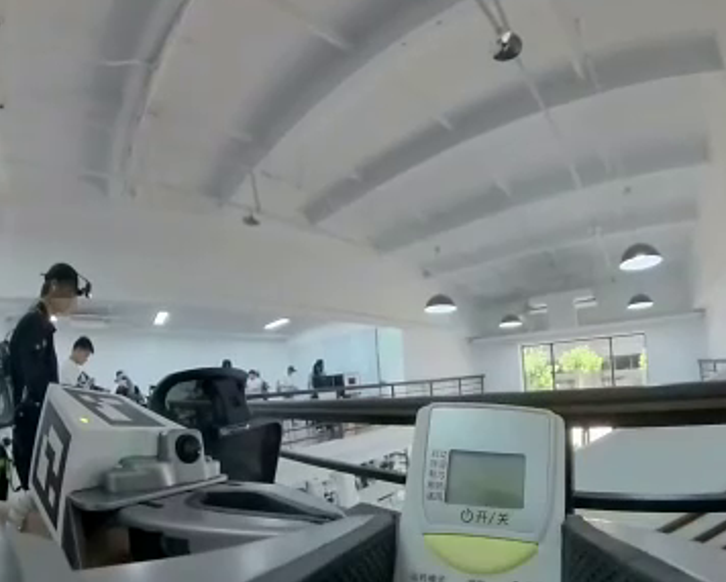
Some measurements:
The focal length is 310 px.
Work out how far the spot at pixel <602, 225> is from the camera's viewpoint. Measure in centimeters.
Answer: 389.8 cm
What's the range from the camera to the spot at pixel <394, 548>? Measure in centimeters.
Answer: 7.3 cm
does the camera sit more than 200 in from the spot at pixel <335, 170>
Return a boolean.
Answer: False
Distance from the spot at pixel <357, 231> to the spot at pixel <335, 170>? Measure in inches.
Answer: 53.3 in
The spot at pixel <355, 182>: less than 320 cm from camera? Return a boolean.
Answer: False
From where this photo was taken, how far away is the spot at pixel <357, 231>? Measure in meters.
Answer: 5.338 m
